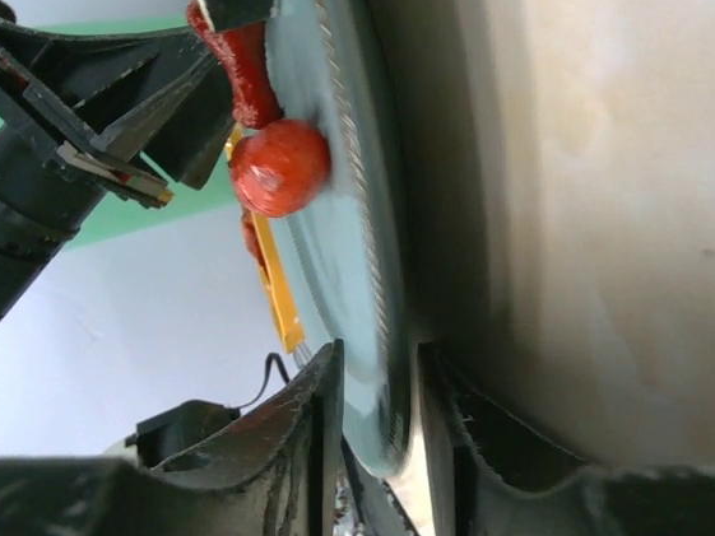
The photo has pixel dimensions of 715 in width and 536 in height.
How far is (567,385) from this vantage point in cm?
7.9

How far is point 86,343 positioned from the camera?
0.721 meters

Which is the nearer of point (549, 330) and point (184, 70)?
point (549, 330)

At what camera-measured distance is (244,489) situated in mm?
52

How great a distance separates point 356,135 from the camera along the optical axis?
111 mm

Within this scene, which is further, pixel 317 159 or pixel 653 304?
pixel 317 159

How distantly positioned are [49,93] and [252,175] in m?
0.171

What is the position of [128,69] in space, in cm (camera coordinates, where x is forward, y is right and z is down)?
(27.2, -10.9, -9.5)

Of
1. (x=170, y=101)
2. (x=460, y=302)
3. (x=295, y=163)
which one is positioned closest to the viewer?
(x=460, y=302)

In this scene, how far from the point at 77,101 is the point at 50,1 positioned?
0.503m

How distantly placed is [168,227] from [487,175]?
0.688 m

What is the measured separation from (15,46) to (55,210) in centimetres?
7.9

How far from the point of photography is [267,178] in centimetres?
15.2

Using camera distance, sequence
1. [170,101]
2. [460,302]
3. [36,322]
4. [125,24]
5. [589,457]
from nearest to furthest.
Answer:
[589,457] < [460,302] < [170,101] < [125,24] < [36,322]

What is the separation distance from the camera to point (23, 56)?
0.278 m

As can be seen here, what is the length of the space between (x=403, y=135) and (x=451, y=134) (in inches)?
0.90

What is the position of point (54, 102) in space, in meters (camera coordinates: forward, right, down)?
(0.267, -0.140, -0.077)

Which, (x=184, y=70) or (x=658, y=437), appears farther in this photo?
(x=184, y=70)

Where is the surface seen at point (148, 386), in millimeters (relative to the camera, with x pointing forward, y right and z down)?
(746, -273, 156)

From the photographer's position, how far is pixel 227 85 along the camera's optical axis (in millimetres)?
303

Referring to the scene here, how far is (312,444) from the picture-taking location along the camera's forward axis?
8.8 centimetres

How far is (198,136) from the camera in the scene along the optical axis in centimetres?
31.2

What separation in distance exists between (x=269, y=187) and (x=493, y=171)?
0.079 metres
